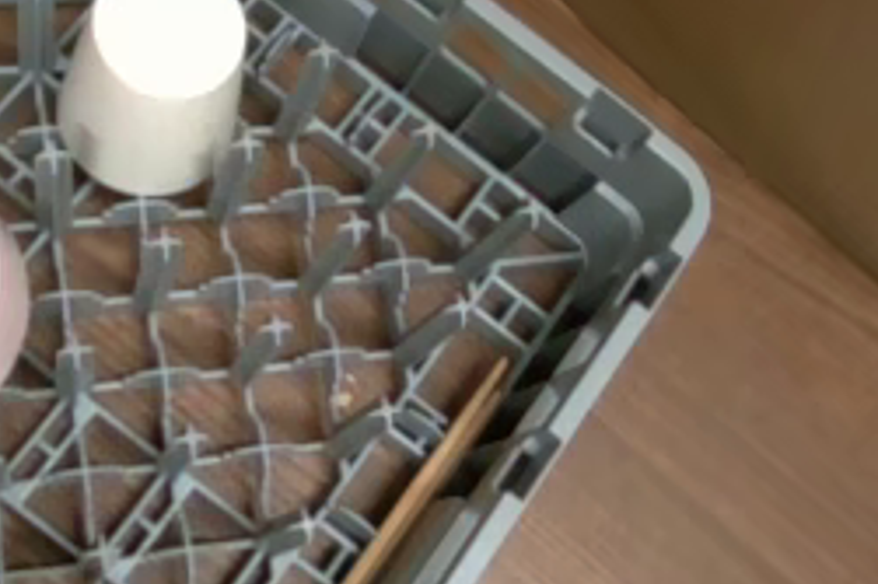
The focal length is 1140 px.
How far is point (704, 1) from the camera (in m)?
0.537
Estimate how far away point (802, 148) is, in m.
0.565
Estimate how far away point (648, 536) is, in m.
0.543
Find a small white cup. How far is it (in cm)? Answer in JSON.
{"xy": [152, 82], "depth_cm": 41.8}
